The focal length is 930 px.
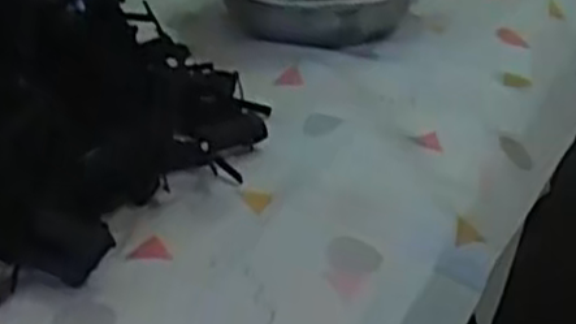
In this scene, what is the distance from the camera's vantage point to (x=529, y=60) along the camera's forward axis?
2.569ft

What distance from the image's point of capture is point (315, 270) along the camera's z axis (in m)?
0.512

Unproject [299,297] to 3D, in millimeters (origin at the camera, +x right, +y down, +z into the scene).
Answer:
(6, 71, 491)

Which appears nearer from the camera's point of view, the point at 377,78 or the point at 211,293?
the point at 211,293

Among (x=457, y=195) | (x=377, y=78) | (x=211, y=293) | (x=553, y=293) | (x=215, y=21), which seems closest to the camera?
(x=211, y=293)

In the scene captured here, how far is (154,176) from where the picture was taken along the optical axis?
0.593m

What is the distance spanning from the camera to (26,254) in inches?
20.11

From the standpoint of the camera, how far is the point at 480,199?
581 millimetres

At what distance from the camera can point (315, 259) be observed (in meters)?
0.519

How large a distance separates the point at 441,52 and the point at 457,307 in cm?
31.2

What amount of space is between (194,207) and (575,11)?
460 millimetres

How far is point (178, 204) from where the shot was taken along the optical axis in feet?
1.919

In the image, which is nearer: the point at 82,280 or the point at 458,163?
the point at 82,280

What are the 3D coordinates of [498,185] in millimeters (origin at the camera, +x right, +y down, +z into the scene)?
(139, 16, 610)

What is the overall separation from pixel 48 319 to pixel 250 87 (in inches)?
10.26

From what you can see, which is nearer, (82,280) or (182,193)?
(82,280)

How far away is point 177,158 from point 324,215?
0.113 meters

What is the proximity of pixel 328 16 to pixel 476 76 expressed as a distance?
0.424ft

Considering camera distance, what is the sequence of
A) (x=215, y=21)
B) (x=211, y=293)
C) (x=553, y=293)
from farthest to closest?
(x=553, y=293) > (x=215, y=21) > (x=211, y=293)

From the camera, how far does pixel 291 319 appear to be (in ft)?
1.563

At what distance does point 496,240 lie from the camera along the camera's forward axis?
547mm

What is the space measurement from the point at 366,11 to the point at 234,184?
23.5 cm

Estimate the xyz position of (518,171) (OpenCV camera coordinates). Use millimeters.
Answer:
(160, 6, 643)
